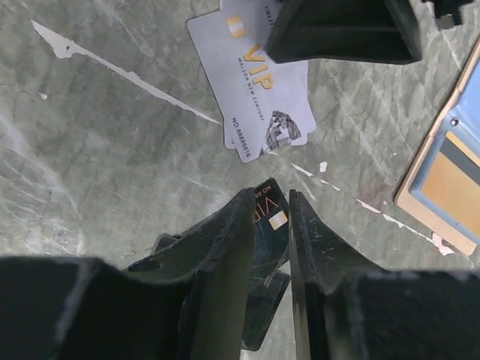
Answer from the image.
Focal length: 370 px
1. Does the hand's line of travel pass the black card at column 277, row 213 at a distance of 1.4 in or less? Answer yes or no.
No.
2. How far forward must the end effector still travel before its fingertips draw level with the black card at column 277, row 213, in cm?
Roughly 4.1 cm.
